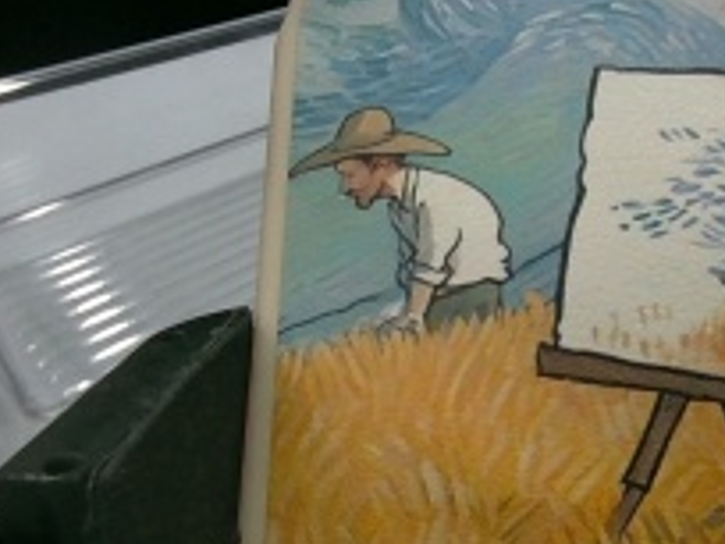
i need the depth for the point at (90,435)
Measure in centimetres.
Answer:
around 7.0 cm
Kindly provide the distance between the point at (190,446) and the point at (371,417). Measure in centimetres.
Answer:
around 1.9 cm
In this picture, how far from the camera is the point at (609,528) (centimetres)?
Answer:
around 7.7 cm
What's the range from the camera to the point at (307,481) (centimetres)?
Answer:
around 8.5 cm
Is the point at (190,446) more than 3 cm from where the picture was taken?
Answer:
yes
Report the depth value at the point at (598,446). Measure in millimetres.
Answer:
around 77 mm
